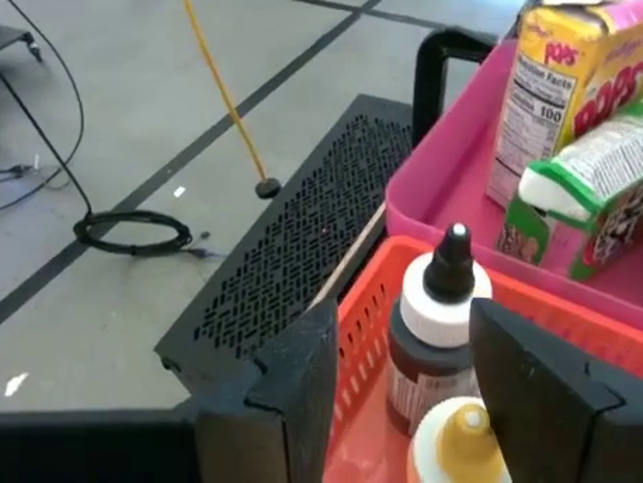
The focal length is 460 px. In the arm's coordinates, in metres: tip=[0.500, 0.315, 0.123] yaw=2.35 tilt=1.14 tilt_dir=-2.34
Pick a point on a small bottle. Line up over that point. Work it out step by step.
Small bottle: at (431, 365)
Spot straight below the gripper: (396, 469)
Offset right in the picture ~ 0.011 m
Offset up in the picture ~ 0.005 m
Picture right, in the arm's axes = (cos(yaw), sin(yaw)) = (cos(2.35), sin(2.35)) = (-0.703, 0.711)
Picture up, in the arm's axes = (-sin(yaw), cos(yaw)) = (-0.711, -0.703)
Move = offset right * picture right + offset up * picture up = 0.011 * (-0.703, 0.711) + 0.005 * (-0.711, -0.703) = (-0.011, 0.004) m
Goal = tip + move = (0.500, 0.315) + (-0.011, 0.004) = (0.489, 0.319) m
Distance to move = sqrt((-0.011)**2 + 0.004**2) = 0.012 m
Lined up already (within 0.02 m)? 0.012 < 0.02, so yes
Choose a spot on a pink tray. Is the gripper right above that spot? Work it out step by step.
Pink tray: at (434, 188)
Spot straight below the gripper: (396, 469)
Offset right in the picture ~ 0.029 m
Offset up in the picture ~ 0.137 m
Picture right, in the arm's axes = (cos(yaw), sin(yaw)) = (cos(2.35), sin(2.35)) = (-0.703, 0.711)
Picture up, in the arm's axes = (-sin(yaw), cos(yaw)) = (-0.711, -0.703)
Move = offset right * picture right + offset up * picture up = 0.029 * (-0.703, 0.711) + 0.137 * (-0.711, -0.703) = (-0.118, -0.076) m
Goal = tip + move = (0.500, 0.315) + (-0.118, -0.076) = (0.382, 0.239) m
Distance to move = sqrt((-0.118)**2 + (-0.076)**2) = 0.140 m
Lined up (within 0.02 m)? 0.140 >= 0.02, so no
